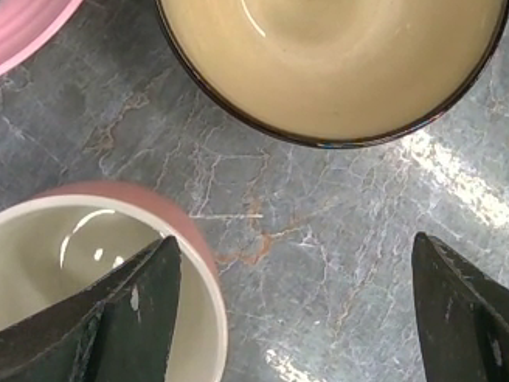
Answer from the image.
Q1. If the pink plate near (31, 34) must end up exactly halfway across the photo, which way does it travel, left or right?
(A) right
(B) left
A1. A

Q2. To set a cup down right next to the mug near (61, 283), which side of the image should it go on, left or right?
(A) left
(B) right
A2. A

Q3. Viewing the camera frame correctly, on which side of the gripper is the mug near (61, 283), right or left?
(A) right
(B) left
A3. B

